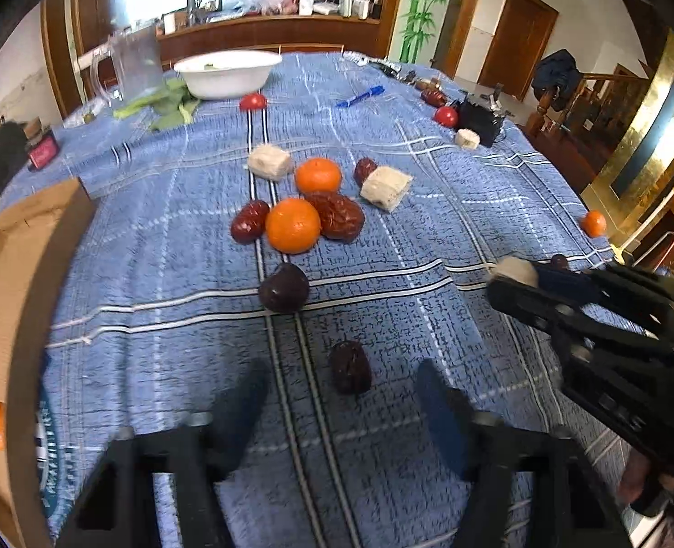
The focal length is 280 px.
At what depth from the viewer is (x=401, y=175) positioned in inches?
7.33

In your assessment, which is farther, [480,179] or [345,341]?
[480,179]

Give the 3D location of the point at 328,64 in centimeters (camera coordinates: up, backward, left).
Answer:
(38.4, -40.7, 1.8)

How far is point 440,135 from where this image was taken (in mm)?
283

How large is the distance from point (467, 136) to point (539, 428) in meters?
0.299

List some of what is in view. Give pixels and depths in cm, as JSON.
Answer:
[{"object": "smaller red date", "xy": [250, 220], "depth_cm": 16.2}, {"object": "round dark purple fruit", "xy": [284, 288], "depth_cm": 13.8}, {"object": "dark wrinkled date", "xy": [350, 367], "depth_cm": 12.2}, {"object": "big red date", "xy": [340, 215], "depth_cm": 16.4}]

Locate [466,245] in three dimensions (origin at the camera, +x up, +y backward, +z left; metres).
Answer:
(0.022, -0.190, -0.095)

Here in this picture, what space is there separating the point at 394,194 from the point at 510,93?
511.3 cm

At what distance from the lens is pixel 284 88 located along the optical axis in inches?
12.84

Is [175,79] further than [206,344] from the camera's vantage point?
Yes

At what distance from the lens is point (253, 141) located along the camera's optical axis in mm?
240

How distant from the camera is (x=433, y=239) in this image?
0.191 meters

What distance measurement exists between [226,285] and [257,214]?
47mm

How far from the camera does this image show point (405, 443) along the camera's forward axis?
0.375 ft

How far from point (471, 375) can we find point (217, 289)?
0.153m

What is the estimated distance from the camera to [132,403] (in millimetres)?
108

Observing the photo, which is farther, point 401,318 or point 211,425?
point 401,318

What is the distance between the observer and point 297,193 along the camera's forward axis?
0.203 metres
